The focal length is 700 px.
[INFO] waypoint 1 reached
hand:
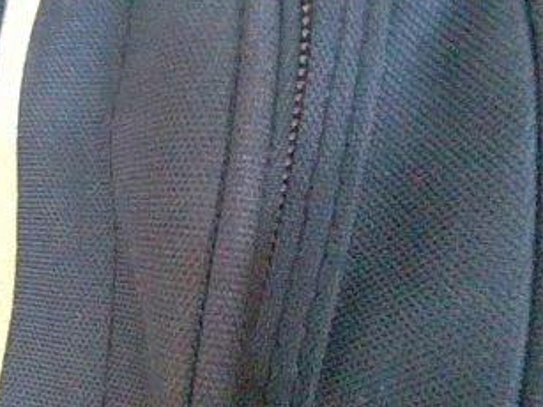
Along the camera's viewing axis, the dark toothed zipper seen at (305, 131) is 0.10 m out.
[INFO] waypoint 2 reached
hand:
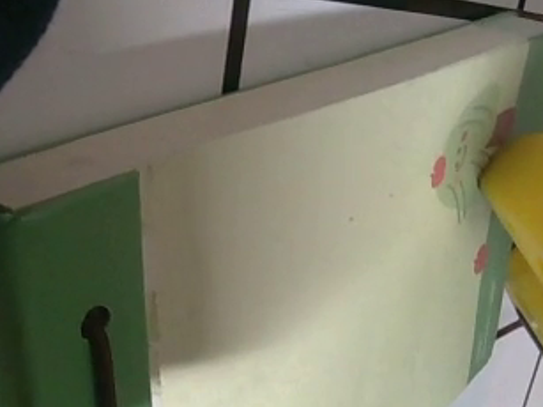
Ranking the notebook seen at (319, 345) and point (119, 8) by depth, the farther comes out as the notebook seen at (319, 345).
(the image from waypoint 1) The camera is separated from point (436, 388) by 0.09 m.
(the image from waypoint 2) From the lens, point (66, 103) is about 0.09 m away.
